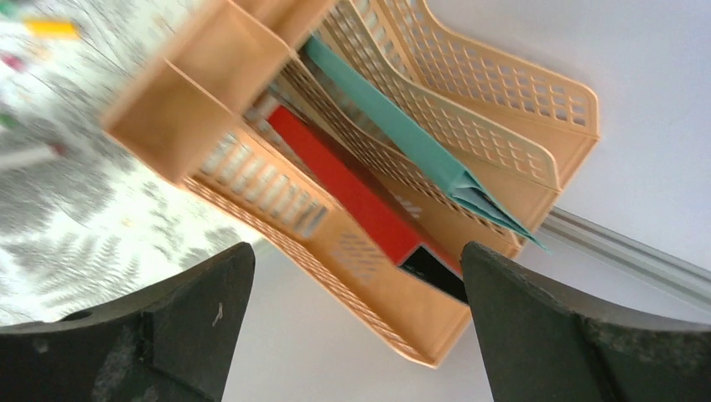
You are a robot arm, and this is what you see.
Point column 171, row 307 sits 85 mm from the camera.
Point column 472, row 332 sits 429 mm from the camera.
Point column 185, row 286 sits 96 mm from the camera.
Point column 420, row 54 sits 503 mm from the camera.
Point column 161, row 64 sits 318 mm from the camera.
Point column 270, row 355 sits 459 mm from the camera.
